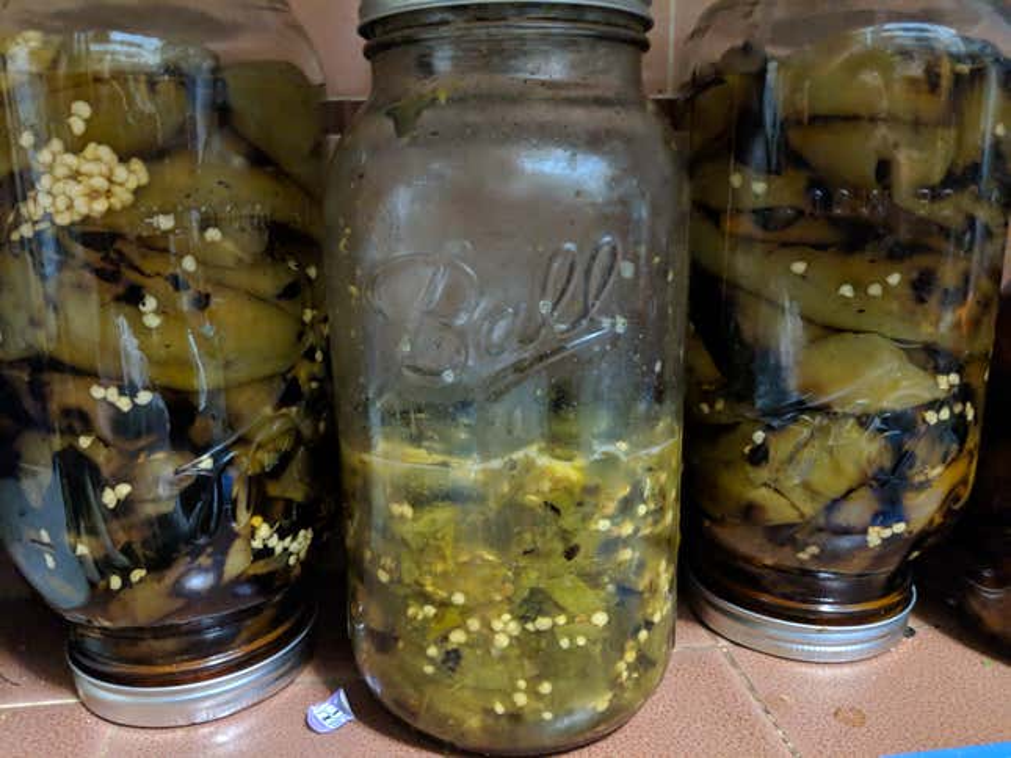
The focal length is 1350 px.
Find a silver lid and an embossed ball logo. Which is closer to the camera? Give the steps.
Silver lid: at (193, 694), depth ~ 48.7 cm
Embossed ball logo: at (492, 317), depth ~ 42.9 cm
Depths: 42.9 < 48.7
Closer: embossed ball logo
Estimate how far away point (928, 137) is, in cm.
46.2
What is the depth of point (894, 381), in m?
0.481
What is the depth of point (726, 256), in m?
0.497
